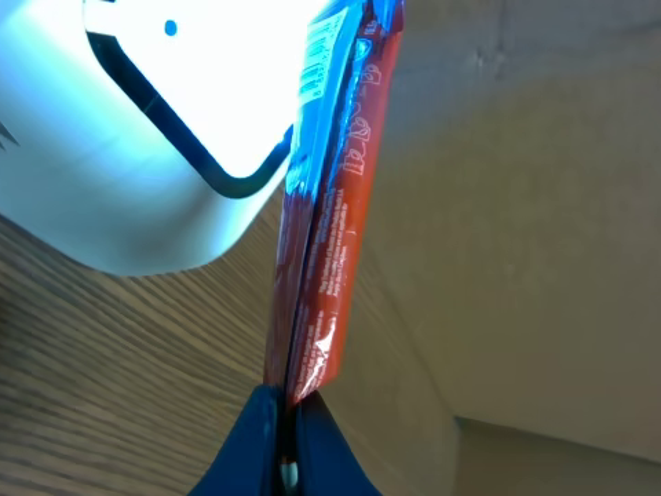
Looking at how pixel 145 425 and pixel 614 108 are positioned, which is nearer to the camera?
pixel 145 425

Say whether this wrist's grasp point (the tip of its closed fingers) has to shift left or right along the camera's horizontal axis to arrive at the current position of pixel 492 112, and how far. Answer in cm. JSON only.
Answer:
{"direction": "right", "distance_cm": 10.3}

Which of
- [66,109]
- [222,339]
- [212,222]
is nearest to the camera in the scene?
[66,109]

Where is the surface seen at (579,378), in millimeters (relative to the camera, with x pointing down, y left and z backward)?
(146, -277, -523)

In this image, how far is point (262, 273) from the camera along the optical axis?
0.812 ft

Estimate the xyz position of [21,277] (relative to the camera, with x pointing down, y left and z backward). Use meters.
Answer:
(0.009, 0.098, -0.133)

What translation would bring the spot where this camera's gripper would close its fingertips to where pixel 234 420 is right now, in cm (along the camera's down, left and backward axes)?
(5.5, 4.1, -13.4)

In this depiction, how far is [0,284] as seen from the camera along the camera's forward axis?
0.128m

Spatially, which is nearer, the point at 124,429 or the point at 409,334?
the point at 124,429

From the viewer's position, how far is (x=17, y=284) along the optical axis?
0.132 metres

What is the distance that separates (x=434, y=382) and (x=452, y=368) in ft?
0.146

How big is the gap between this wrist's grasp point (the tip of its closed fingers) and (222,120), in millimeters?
77

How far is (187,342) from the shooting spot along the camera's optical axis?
7.80 inches

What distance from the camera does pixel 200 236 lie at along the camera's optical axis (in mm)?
133

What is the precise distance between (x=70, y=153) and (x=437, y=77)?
21.4cm

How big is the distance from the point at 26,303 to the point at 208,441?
0.114 meters

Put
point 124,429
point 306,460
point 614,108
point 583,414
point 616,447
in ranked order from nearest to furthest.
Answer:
point 306,460 → point 124,429 → point 614,108 → point 583,414 → point 616,447

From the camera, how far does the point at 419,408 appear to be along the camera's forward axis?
20.52 inches

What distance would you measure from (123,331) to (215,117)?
9.8 cm

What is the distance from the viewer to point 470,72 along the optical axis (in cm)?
25.4

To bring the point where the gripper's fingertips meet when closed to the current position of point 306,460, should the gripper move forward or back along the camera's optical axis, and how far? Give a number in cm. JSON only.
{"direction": "back", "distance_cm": 3.1}

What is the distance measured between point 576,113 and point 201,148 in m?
0.226

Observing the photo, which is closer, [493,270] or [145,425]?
[145,425]

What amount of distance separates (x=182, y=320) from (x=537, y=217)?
0.261 m

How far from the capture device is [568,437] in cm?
69.0

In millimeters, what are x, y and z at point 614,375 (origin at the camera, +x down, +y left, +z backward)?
(133, -296, -492)

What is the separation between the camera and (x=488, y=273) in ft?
1.349
